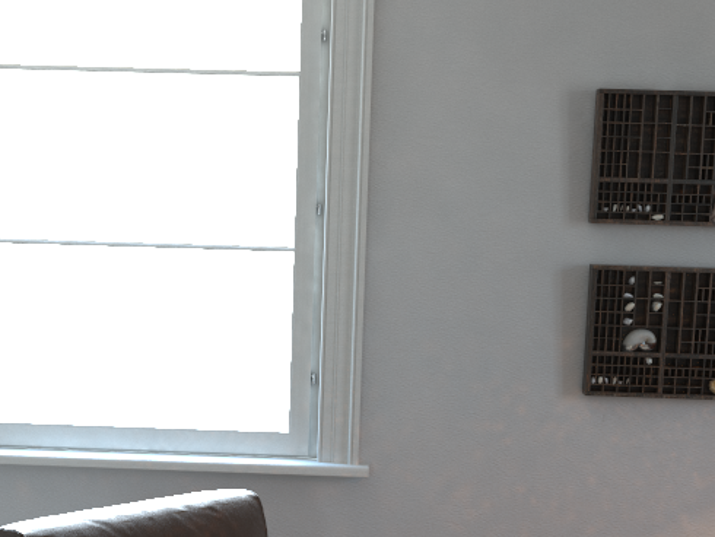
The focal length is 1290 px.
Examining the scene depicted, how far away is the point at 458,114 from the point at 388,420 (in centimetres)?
100

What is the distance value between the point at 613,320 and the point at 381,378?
75 centimetres

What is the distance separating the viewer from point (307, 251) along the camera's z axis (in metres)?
4.19

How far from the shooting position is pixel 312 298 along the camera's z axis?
4.19 m

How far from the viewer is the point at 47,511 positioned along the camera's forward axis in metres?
4.16

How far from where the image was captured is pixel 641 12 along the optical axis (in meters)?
4.15

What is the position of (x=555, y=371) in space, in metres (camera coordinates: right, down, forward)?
(0.63, 0.33, 4.17)

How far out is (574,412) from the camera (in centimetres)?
417

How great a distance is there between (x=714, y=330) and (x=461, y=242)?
0.84m

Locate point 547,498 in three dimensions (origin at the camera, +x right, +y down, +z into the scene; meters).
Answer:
(0.61, 0.74, 4.18)

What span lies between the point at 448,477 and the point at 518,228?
0.83 metres

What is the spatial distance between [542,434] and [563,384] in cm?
17

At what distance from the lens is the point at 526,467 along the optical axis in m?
4.17

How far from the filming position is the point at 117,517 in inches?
124

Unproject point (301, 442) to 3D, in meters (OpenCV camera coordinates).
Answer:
(-0.18, 0.57, 4.20)

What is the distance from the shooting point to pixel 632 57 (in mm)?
4151

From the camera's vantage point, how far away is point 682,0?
415cm

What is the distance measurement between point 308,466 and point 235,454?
274 mm
